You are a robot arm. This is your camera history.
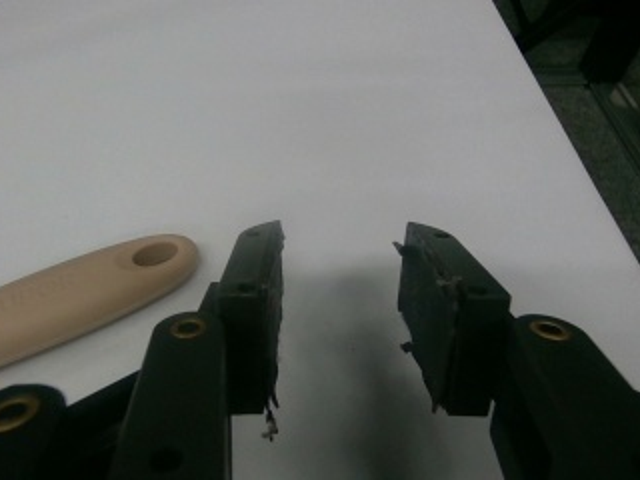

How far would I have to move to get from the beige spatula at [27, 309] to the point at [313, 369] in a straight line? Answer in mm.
76
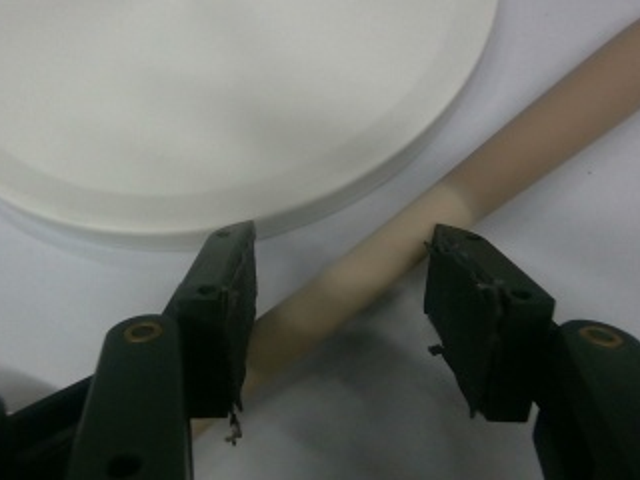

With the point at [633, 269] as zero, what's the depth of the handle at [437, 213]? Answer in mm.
-24
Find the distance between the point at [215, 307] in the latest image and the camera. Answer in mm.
69
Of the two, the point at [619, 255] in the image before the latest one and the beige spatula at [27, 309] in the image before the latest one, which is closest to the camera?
beige spatula at [27, 309] in the image before the latest one
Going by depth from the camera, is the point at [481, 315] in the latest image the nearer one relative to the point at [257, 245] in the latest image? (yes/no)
Yes.
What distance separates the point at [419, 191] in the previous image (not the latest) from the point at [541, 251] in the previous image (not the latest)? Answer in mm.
42
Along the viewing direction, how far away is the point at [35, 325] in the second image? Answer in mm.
121
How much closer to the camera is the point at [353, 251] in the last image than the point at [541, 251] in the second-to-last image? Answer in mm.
25
